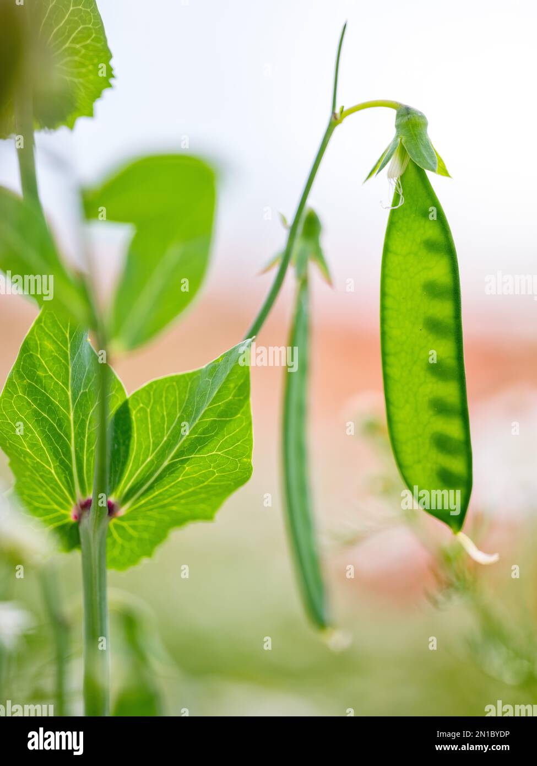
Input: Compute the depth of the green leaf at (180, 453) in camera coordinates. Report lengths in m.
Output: I'd say 0.180 m.
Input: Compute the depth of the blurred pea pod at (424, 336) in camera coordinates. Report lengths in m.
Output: I'd say 0.184 m.
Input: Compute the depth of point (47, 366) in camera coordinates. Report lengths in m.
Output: I'd say 0.172 m.
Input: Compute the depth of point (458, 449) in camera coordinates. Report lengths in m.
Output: I'd say 0.186 m.
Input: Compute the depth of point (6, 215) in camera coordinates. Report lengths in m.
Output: I'd say 0.147 m.
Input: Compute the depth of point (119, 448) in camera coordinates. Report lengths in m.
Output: I'd say 0.177 m.
